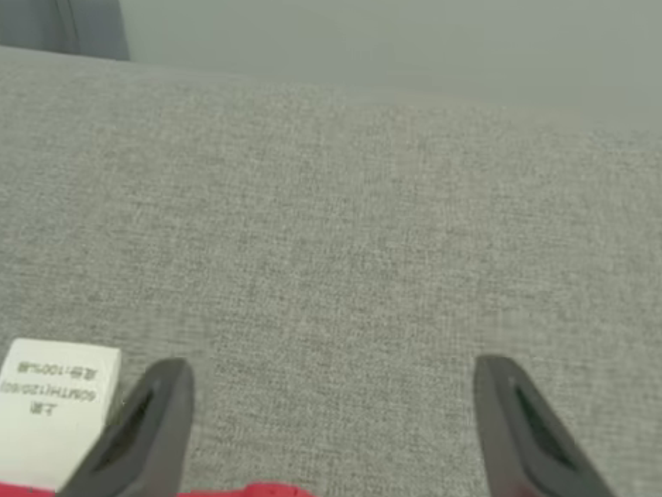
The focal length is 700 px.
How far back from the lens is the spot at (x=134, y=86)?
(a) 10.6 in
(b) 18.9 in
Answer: a
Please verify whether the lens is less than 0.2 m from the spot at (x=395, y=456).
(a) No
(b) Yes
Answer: b
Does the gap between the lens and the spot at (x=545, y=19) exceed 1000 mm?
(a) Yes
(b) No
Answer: b
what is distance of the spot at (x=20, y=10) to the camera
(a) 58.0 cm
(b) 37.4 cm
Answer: a
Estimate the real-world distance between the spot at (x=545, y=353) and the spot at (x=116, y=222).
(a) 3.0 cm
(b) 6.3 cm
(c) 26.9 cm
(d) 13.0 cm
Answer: d
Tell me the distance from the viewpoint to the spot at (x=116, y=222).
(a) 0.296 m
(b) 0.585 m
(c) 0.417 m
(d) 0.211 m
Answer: d
